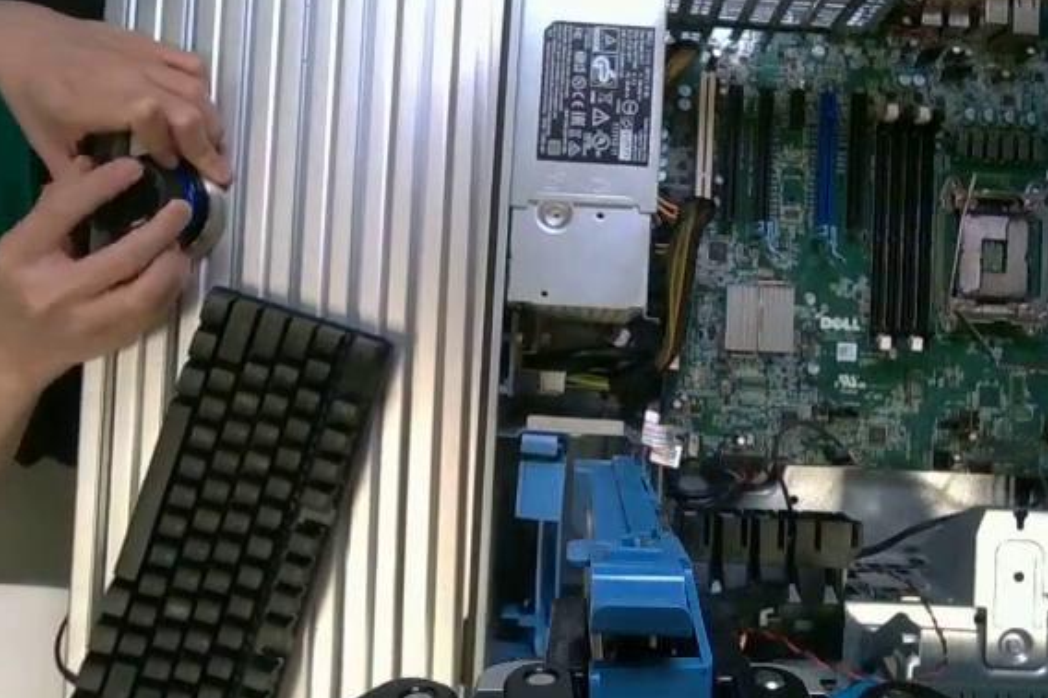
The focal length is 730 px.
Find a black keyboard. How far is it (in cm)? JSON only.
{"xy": [220, 519], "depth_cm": 45.7}
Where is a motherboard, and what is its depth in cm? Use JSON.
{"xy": [897, 242], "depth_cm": 47.7}
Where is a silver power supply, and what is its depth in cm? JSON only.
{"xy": [591, 111], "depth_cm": 33.0}
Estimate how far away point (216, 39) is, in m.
0.50
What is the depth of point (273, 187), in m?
0.50
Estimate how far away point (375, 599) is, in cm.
49.1
